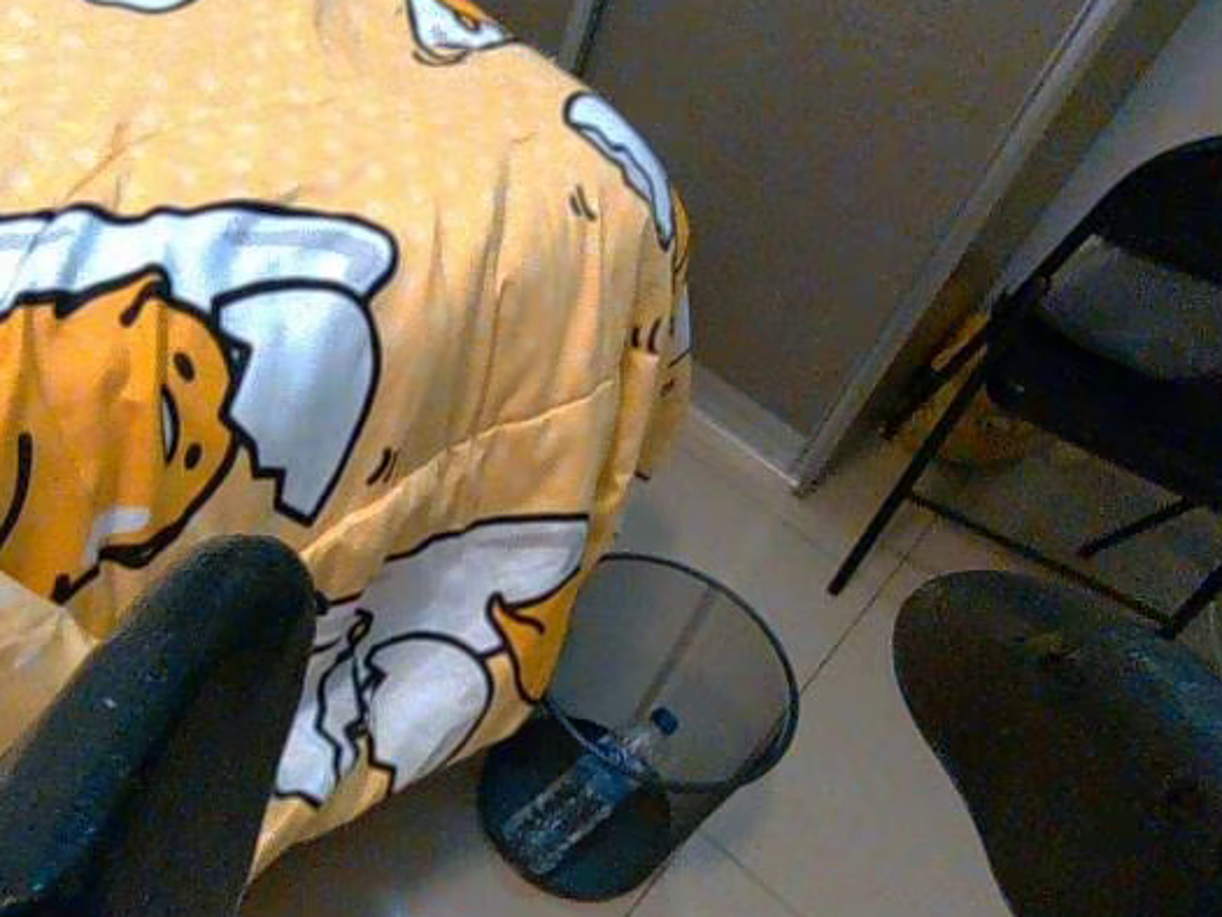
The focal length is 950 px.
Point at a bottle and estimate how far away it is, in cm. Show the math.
Location: (569, 811)
Endpoints: (514, 859), (670, 712)
Apparent span = sqrt((670 - 514)^2 + (859 - 712)^2) = 214 px
True span: about 20.6 cm
Distance from the camera = focal length * true span / apparent span = 950 * 20.6 / 214 = 91.4 cm
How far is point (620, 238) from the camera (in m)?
0.61
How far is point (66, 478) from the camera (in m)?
0.37
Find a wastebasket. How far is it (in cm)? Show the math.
Location: (666, 643)
Endpoints: (559, 894), (729, 589)
Apparent span = sqrt((729 - 559)^2 + (894 - 589)^2) = 349 px
True span: about 32.4 cm
Distance from the camera = focal length * true span / apparent span = 950 * 32.4 / 349 = 88.2 cm
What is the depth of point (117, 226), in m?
0.40
